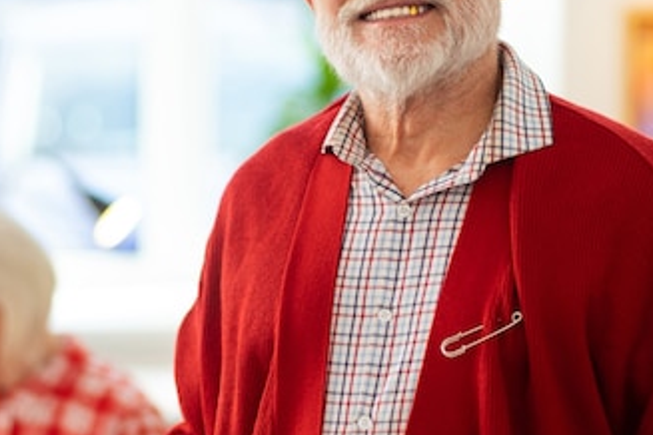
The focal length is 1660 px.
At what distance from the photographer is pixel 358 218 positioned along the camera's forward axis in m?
1.64

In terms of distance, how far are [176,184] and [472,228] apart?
2341 mm

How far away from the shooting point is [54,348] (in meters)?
2.68

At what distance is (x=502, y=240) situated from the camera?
5.05ft

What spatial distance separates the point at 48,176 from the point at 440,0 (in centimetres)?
238

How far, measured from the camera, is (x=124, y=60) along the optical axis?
3844 millimetres

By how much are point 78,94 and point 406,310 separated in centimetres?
239

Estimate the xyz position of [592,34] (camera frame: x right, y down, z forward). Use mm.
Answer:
(549, -378, 3446)

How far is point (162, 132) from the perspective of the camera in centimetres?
383

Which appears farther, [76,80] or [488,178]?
[76,80]

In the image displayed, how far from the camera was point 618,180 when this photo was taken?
1533 millimetres

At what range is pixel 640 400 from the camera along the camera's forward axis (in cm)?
151

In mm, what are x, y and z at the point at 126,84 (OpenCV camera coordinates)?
(-465, -309, 3851)

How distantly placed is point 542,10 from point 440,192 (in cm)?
202

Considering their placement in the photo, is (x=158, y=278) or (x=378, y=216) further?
(x=158, y=278)

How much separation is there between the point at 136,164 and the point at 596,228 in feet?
8.09

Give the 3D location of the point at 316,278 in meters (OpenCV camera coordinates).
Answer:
(-0.01, 0.06, 1.61)

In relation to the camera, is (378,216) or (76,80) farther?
(76,80)

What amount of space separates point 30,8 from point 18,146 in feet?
1.04

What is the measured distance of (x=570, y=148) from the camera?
5.12ft

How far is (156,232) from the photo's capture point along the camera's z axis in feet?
12.7
